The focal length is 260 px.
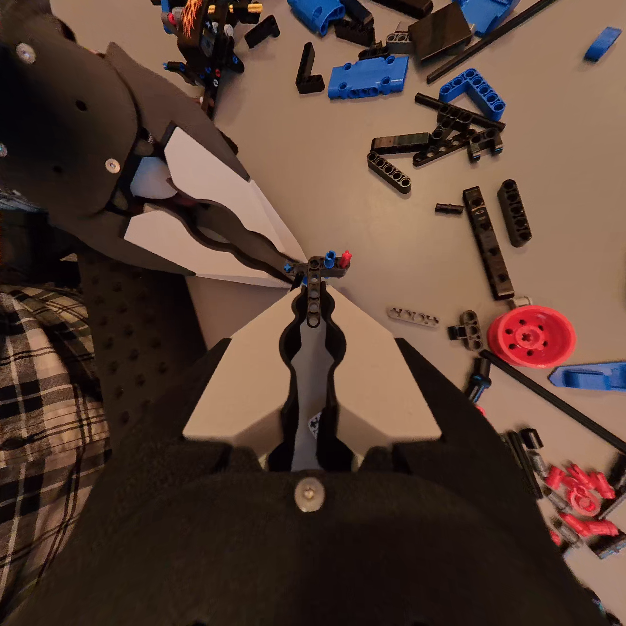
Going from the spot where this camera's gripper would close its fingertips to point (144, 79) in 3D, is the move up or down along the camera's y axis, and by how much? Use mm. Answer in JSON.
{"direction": "up", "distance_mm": 90}

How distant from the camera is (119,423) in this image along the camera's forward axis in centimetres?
20.5

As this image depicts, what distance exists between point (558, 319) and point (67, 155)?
24.3cm

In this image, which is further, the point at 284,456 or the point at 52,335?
the point at 52,335

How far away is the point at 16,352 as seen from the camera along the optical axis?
0.716 ft

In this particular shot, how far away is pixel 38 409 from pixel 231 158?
0.247m

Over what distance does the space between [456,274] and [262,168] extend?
0.575ft

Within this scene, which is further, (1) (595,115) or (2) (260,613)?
(1) (595,115)

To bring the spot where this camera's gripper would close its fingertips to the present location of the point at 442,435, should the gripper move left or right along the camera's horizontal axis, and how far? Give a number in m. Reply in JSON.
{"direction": "right", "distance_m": 0.031}

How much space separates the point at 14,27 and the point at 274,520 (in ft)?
0.626

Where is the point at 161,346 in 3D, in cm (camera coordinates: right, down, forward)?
(-11.8, 2.6, 20.4)

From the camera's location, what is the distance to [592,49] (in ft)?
0.490

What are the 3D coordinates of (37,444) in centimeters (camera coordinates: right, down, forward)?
(-21.0, 10.1, 20.0)

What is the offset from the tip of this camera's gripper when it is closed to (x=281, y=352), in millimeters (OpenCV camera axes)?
(-11, 28, -65)

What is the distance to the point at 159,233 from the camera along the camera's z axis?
14.6 centimetres

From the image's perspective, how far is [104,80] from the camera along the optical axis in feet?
0.370

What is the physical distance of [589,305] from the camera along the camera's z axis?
0.452 ft

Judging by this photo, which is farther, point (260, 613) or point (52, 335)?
point (52, 335)

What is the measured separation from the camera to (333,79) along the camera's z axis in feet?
0.666

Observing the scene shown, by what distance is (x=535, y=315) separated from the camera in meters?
0.134

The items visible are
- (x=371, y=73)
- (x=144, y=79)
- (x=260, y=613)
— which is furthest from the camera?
(x=371, y=73)

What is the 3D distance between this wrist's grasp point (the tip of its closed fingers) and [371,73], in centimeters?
17.1

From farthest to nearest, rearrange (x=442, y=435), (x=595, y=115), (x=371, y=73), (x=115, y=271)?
(x=115, y=271) → (x=371, y=73) → (x=595, y=115) → (x=442, y=435)

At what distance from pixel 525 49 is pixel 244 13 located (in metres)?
0.216

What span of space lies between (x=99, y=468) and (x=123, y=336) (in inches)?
4.93

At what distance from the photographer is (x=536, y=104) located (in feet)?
0.527

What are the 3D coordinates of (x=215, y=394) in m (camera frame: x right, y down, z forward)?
(-0.027, 0.023, 0.073)
